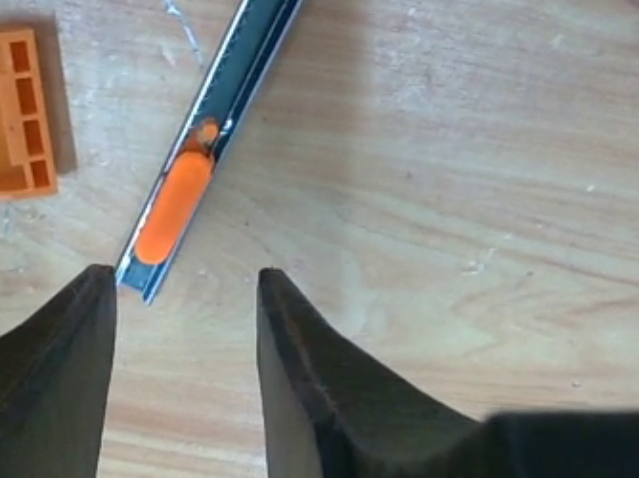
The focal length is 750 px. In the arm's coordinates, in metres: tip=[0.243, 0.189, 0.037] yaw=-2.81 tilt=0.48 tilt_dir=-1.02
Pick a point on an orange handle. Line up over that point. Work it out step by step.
Orange handle: at (180, 194)
Going straight down, the gripper lands at: (199, 234)
Offset right in the picture ~ -0.003 m
Offset up in the picture ~ 0.013 m
Picture right, in the arm's axes = (cos(yaw), sin(yaw)) = (cos(-2.81), sin(-2.81)) = (-0.946, -0.326)
Picture up, in the arm's axes = (-sin(yaw), cos(yaw)) = (0.326, -0.946)
Move = offset right * picture right + offset up * picture up = -0.003 * (-0.946, -0.326) + 0.013 * (0.326, -0.946) = (0.007, -0.011) m
Target = tip + move = (0.243, 0.189) + (0.007, -0.011) = (0.250, 0.178) m
Length of the move = sqrt(0.007**2 + (-0.011)**2) = 0.013 m
Lined up before moving (within 0.02 m)? 0.013 < 0.02, so yes
